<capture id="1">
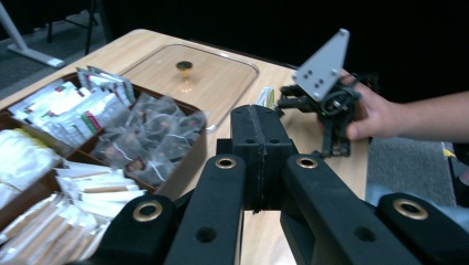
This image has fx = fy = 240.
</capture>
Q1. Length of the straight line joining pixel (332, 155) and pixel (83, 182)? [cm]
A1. 29.8 cm

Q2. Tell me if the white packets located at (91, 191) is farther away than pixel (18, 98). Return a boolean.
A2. false

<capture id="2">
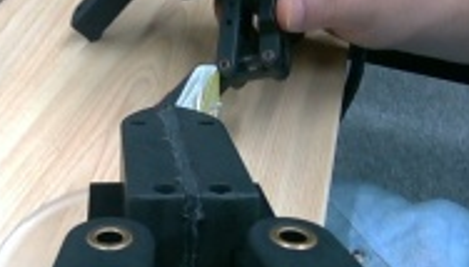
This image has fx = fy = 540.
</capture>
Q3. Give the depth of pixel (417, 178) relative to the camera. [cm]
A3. 129.5 cm

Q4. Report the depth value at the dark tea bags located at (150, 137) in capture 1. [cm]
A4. 29.5 cm

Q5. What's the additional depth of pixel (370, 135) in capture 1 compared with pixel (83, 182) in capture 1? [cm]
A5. 6.4 cm

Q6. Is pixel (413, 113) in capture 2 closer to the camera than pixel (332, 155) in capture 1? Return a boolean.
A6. false

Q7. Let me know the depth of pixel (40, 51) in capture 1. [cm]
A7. 185.1 cm

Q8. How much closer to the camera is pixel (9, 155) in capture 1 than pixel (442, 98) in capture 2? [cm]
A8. 125.8 cm

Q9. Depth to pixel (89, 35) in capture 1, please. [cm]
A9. 172.3 cm

